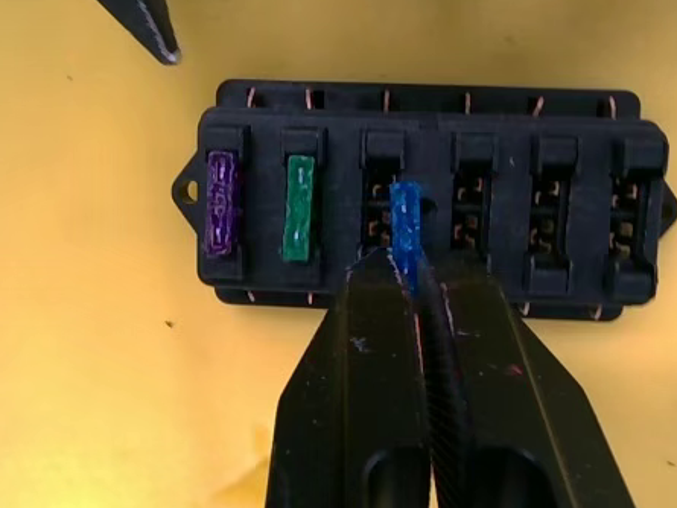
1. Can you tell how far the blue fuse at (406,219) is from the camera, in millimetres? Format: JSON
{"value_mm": 106}
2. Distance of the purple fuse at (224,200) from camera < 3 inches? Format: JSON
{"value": false}
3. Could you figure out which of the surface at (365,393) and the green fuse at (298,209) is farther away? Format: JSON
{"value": "green fuse at (298,209)"}
